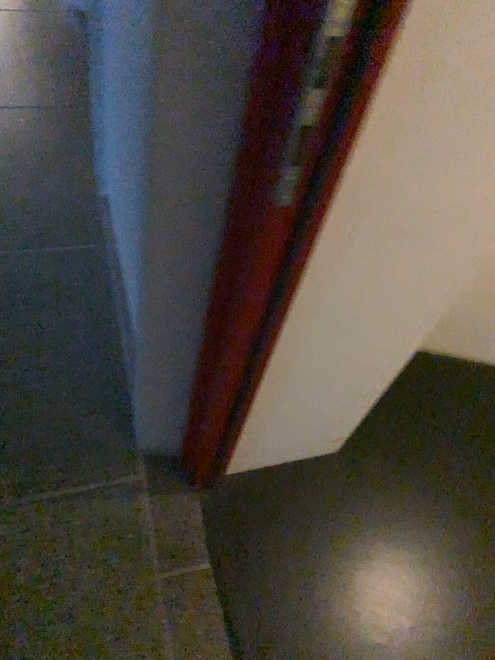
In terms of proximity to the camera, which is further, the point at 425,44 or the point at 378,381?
the point at 378,381

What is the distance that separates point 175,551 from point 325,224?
0.85 m

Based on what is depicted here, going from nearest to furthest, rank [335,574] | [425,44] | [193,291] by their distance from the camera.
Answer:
[425,44]
[193,291]
[335,574]

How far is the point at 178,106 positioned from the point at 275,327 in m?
0.32

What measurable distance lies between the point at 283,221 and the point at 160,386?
0.53 meters

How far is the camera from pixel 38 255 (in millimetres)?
1578

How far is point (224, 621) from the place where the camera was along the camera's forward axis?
1116 millimetres

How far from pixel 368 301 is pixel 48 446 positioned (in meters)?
0.84

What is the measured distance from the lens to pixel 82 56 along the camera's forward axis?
219 cm

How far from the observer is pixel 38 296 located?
4.91 feet

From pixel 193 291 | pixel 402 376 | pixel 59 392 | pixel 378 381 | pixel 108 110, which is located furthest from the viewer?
pixel 108 110

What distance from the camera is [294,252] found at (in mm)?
655

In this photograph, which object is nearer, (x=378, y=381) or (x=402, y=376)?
(x=378, y=381)

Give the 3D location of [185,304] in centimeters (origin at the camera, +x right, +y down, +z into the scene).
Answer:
(-9, -3, 84)

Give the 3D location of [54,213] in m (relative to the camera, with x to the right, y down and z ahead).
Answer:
(-0.59, -0.34, 1.68)

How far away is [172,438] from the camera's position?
122 cm

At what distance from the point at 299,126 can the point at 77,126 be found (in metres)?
1.66

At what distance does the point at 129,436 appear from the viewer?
50.6 inches

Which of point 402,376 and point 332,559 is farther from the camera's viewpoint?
point 402,376

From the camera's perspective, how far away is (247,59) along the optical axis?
1.71 ft

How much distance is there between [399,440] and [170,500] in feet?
2.01

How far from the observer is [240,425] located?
3.33ft

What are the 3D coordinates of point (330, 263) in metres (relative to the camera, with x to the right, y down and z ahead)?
(0.11, -0.08, 0.71)
